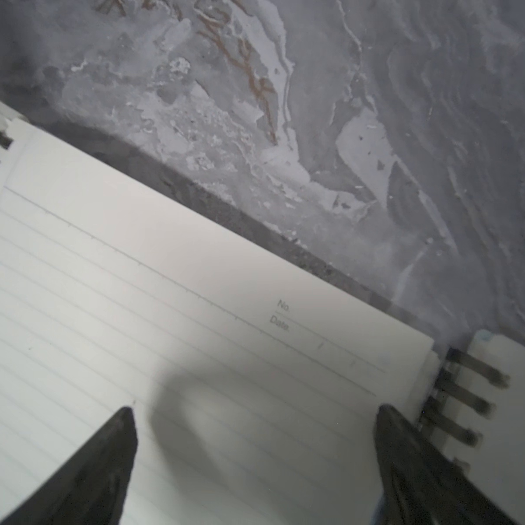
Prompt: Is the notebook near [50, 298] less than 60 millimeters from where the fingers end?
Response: No.

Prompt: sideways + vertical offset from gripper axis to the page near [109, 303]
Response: Left by 57 millimeters, then up by 24 millimeters.

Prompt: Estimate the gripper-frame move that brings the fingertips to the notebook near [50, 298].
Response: Left by 81 millimeters, then up by 24 millimeters, then forward by 32 millimeters.

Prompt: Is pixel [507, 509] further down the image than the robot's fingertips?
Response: Yes.

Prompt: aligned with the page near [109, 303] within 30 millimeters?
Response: No.

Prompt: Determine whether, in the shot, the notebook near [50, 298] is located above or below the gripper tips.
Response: Above.

